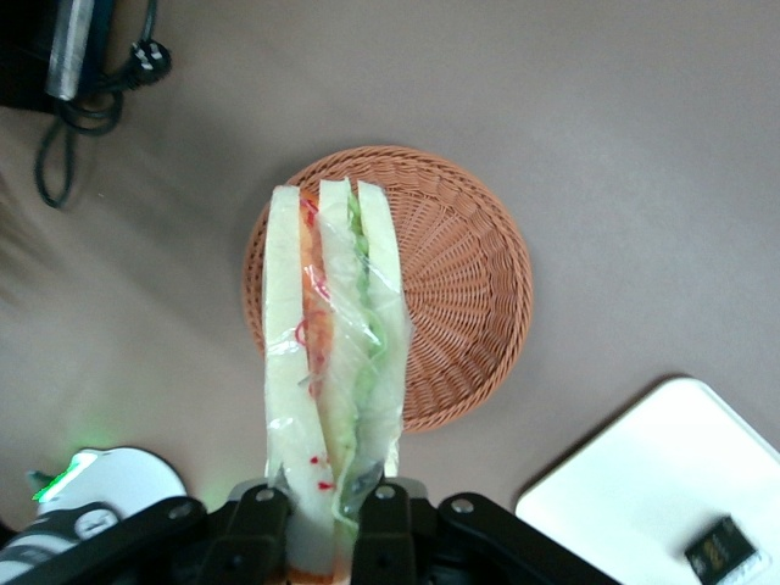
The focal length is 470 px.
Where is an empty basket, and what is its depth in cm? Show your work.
Position in the image: (457, 293)
Opposite edges: (375, 147), (490, 392)
Size in pixels = sqrt((490 - 375)^2 + (392 - 147)^2) = 271 px
Actual size ≈ 26.7 cm
Distance from the camera = focal length * actual size / size in pixels = 470 * 26.7 / 271 = 46.3 cm
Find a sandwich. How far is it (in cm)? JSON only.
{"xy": [332, 341], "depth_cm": 12.3}
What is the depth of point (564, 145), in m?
0.463
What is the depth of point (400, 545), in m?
0.089
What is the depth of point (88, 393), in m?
0.616
